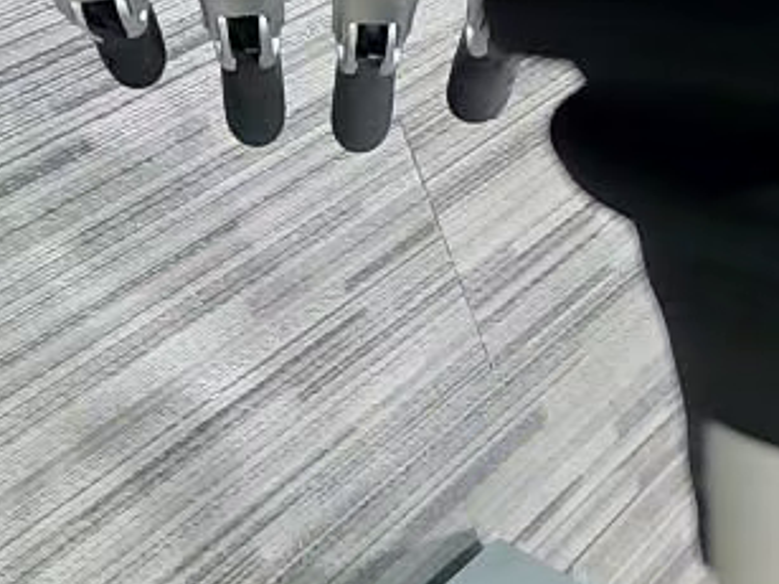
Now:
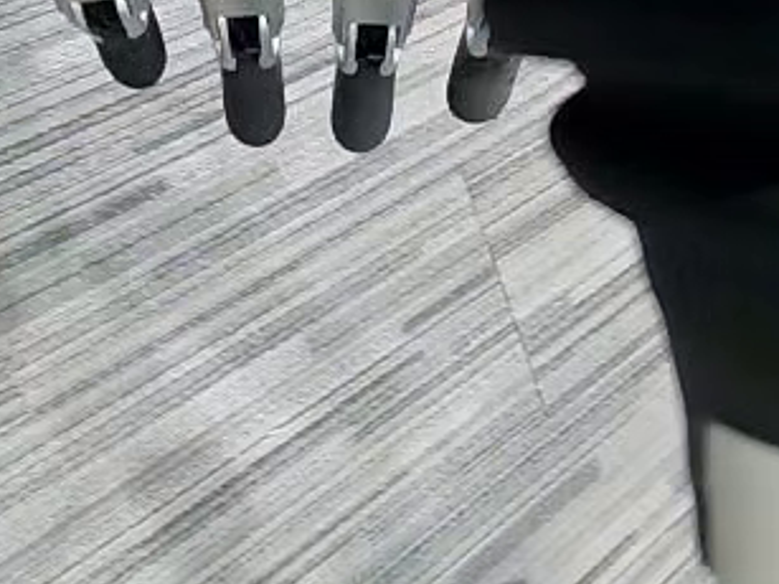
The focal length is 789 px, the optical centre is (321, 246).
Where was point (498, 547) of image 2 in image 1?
[447, 498]
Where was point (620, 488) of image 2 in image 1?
[566, 435]
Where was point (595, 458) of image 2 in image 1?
[539, 407]
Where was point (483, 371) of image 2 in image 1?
[427, 326]
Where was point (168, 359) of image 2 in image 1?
[102, 326]
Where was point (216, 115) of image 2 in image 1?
hidden
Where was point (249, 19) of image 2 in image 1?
on the gripper
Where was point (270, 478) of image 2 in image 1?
[214, 442]
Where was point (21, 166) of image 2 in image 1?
out of view
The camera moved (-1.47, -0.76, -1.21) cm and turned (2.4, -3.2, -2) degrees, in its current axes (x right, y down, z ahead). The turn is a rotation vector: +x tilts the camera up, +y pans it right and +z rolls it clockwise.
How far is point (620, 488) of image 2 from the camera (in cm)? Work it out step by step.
Match in image 1: (566, 435)
Lens distortion: small
Corrected for the turn = (566, 435) rotated by (-2.4, 3.2, 2) degrees = (611, 484)
Disparity in x = 611 - 620 = -9 px, too small to triangulate
Depth by eye ≈ 85.7 cm
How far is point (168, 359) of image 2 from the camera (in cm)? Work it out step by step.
Match in image 1: (102, 326)
Lens distortion: small
Corrected for the turn = (102, 326) rotated by (-2.4, 3.2, 2) degrees = (145, 351)
Disparity in x = 145 - 168 = -23 px
Pixels from centre = 145 - 321 = -176 px
Depth = (focal length * move right - pixels from centre * move ahead) / disparity = (789 * (-1.47) - (-176) * (-1.21)) / (-23) = (-1159.83 - 212.96) / (-23) = -1372.79 / (-23) = 59.7 cm
